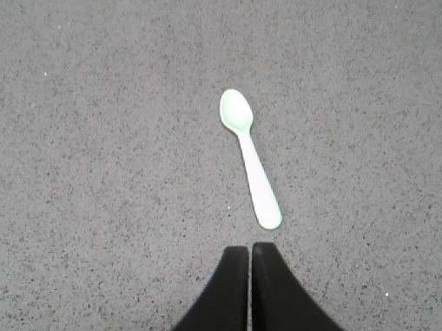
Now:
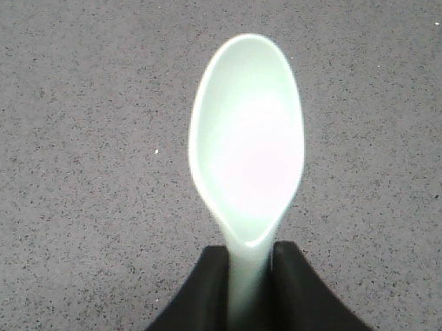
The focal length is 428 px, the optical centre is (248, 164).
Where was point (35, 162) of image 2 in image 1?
[54, 107]
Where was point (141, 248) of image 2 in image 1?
[166, 182]
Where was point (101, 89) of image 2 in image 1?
[116, 39]
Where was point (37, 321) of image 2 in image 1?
[65, 252]
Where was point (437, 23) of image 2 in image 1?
out of view
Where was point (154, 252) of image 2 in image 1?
[179, 185]
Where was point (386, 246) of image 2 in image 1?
[418, 171]
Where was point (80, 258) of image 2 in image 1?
[105, 192]
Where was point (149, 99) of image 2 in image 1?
[165, 46]
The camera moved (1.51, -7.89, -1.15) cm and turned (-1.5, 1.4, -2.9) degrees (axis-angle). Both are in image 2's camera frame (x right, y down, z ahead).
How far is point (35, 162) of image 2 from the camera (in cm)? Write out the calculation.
In image 1: (54, 107)
Lens distortion: small
With the camera's turn undone = (54, 107) rotated by (1.5, -1.4, 2.9) degrees = (44, 85)
Disparity in y = 85 - 162 = -77 px
Pixels from centre = 85 - 164 = -79 px
Depth = (focal length * move down - pixels from centre * move ahead) / disparity = (428 * (-7.89) - (-79) * (-1.15)) / (-77) = (-3376.92 - 90.85) / (-77) = -3467.77 / (-77) = 45.0 cm
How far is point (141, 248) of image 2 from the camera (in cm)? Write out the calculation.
In image 1: (166, 182)
Lens distortion: small
With the camera's turn undone = (166, 182) rotated by (1.5, -1.4, 2.9) degrees = (155, 166)
Disparity in y = 166 - 248 = -82 px
Pixels from centre = 166 - 164 = 2 px
Depth = (focal length * move down - pixels from centre * move ahead) / disparity = (428 * (-7.89) - 2 * (-1.15)) / (-82) = (-3376.92 - (-2.3)) / (-82) = -3374.62 / (-82) = 41.2 cm
